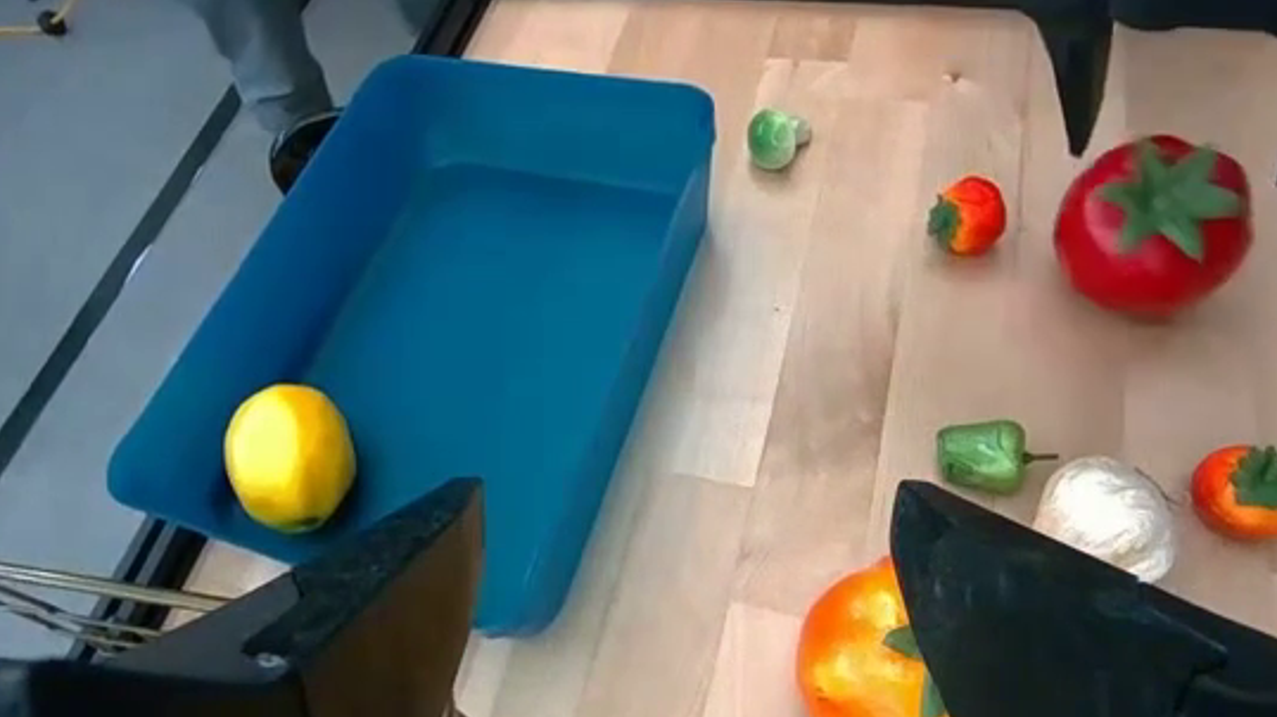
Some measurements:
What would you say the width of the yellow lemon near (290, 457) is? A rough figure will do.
5 cm

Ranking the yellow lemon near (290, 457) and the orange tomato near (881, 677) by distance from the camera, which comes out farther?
the yellow lemon

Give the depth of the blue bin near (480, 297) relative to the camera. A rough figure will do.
40 cm

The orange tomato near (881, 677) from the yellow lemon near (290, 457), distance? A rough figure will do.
24 cm

